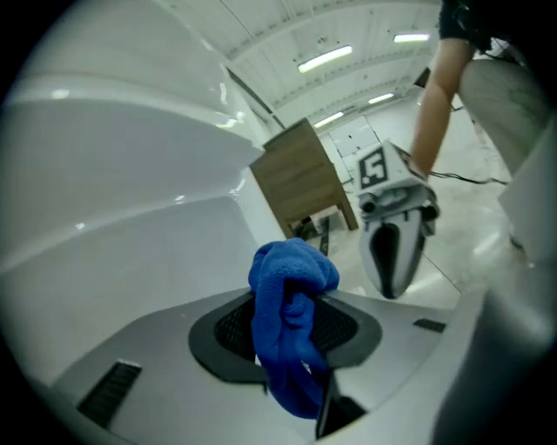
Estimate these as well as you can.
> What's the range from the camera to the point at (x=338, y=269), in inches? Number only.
19.5
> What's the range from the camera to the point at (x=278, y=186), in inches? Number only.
32.2
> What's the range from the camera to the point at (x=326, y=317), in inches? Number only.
2.6
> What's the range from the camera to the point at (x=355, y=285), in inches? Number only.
14.5
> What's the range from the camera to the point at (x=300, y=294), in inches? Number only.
3.2
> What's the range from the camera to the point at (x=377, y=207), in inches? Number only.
6.1
